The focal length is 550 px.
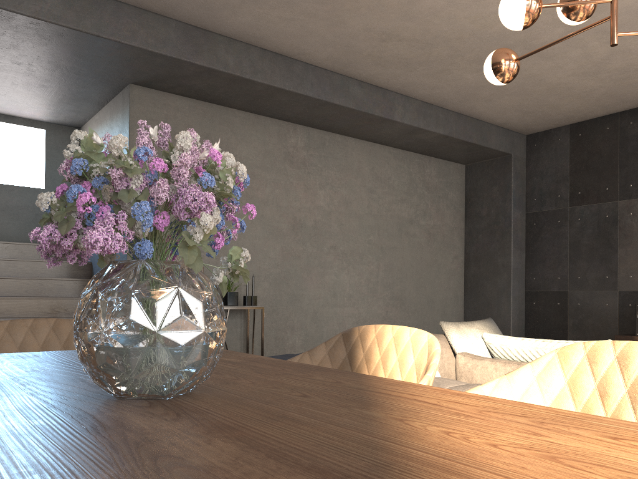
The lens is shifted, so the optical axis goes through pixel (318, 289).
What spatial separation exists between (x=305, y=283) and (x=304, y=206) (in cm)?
83

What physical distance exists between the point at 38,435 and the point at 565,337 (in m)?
6.99

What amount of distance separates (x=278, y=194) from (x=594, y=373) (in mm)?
4870

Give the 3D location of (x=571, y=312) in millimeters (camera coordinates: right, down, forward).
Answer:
(3057, 275, 6658)

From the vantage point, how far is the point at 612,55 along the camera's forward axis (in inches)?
190

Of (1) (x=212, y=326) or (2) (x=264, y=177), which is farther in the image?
(2) (x=264, y=177)

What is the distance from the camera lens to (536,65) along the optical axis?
5.04 meters

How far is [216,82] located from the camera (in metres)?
4.76

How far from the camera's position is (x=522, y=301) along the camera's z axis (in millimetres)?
7125

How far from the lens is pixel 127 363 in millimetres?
710

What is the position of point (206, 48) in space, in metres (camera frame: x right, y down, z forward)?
(-0.91, -1.94, 4.44)

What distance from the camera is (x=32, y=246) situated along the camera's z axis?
5.57 metres

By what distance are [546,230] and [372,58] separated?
3.38 meters

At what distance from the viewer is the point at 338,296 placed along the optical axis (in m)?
6.22

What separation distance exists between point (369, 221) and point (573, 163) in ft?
8.53

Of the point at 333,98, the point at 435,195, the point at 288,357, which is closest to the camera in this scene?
the point at 288,357

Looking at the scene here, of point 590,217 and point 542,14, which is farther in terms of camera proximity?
point 590,217

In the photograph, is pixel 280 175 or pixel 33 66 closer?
pixel 33 66

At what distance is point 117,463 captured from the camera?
18.6 inches

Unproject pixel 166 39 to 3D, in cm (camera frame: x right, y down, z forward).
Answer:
(-117, -193, 423)

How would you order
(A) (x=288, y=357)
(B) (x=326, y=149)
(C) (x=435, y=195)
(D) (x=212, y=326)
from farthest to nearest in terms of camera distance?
(C) (x=435, y=195)
(B) (x=326, y=149)
(A) (x=288, y=357)
(D) (x=212, y=326)

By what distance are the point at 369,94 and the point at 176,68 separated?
1966mm

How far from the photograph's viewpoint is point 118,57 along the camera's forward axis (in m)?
4.28
